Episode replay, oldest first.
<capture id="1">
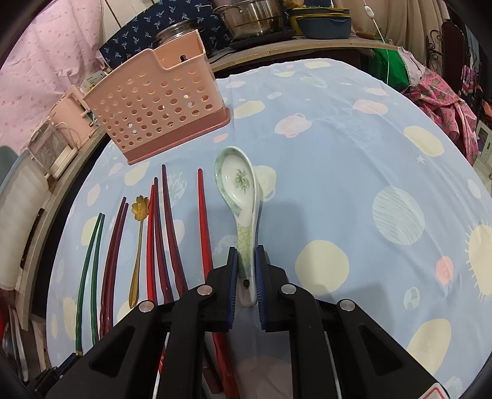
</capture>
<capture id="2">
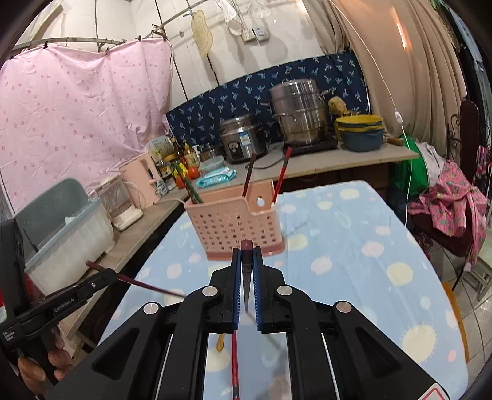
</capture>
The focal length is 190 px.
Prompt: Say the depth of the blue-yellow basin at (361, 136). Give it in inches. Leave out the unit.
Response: 26.1

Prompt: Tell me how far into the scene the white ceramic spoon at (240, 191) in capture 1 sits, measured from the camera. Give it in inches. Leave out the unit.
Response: 5.8

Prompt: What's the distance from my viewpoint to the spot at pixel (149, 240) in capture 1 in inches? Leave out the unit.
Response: 6.2

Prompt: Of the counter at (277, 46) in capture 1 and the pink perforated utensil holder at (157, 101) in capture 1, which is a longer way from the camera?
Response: counter

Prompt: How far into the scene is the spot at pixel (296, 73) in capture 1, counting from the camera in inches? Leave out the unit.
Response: 11.9

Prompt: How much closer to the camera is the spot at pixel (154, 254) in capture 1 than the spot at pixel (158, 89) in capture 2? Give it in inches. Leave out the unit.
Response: 37.7

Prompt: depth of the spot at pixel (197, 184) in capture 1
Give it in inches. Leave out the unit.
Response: 7.2

